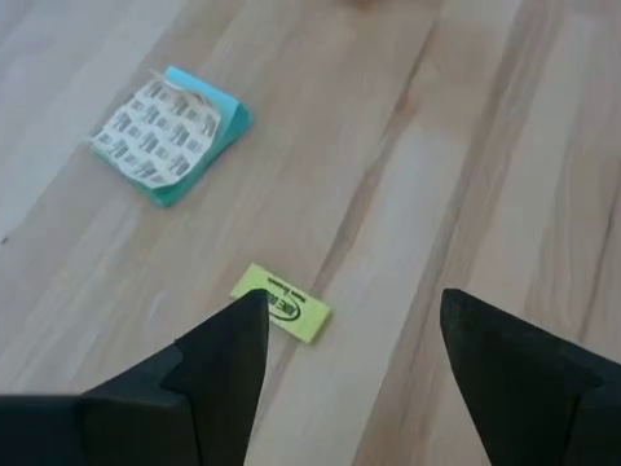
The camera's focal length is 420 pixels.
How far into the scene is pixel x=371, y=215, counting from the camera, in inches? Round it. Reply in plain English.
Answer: The picture puts pixel x=371, y=215 at a depth of 9in.
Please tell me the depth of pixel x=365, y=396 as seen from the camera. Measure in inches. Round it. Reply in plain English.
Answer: The range from the camera to pixel x=365, y=396 is 7in.
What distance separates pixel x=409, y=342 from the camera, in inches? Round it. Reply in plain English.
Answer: Pixel x=409, y=342 sits 7in from the camera.
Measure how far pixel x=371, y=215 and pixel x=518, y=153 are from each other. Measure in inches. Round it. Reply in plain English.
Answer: The segment joining pixel x=371, y=215 and pixel x=518, y=153 has a length of 3in.
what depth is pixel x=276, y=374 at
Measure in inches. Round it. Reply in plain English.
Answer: The camera sees pixel x=276, y=374 at a depth of 8in.
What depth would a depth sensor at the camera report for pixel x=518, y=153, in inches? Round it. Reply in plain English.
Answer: As far as I can tell, pixel x=518, y=153 is 9in from the camera.
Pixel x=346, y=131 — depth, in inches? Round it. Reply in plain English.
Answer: Measured from the camera, pixel x=346, y=131 is 10in away.
